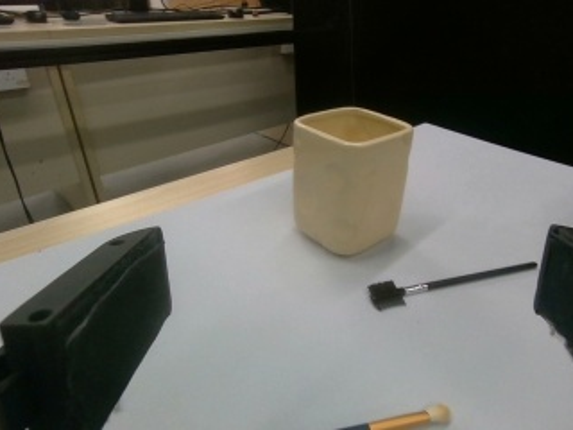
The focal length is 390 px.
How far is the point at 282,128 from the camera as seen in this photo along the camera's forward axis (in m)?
1.96

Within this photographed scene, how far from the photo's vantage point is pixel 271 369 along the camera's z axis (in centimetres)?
25.0

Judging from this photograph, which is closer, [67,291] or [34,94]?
[67,291]

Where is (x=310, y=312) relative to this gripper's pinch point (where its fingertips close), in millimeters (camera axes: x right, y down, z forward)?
(1, 66, 179)

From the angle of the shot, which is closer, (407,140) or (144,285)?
(144,285)

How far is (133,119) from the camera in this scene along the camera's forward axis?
4.831 ft

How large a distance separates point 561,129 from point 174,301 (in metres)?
0.94

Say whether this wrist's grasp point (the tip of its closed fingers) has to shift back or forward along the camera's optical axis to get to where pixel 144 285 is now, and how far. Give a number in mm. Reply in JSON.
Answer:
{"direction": "back", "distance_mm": 32}

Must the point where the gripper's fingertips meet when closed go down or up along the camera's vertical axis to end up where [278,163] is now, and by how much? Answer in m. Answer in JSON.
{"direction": "up", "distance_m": 0.082}

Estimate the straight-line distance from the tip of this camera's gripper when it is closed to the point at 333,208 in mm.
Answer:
211

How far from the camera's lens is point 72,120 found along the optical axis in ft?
4.38

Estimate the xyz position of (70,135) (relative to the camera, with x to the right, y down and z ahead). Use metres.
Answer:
(-0.721, -0.267, 1.348)

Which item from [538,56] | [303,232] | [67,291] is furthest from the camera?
[538,56]

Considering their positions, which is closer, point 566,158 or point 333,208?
point 333,208

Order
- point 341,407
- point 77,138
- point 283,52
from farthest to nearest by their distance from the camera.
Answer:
point 283,52 > point 77,138 > point 341,407

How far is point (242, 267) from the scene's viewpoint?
33.8cm

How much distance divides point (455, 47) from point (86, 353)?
1203mm

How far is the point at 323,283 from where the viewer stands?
1.046 ft

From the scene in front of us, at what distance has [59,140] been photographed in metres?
1.33

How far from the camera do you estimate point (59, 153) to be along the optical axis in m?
1.35

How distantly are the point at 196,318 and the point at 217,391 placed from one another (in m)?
0.07

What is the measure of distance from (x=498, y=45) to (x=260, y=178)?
2.573ft

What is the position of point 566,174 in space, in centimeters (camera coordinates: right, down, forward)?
(37.7, -5.4, 49.5)

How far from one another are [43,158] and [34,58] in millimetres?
533

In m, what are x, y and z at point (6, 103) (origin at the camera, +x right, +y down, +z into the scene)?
(-0.823, -0.330, 1.194)

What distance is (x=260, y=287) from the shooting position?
12.49 inches

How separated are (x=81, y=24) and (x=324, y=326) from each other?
1458 millimetres
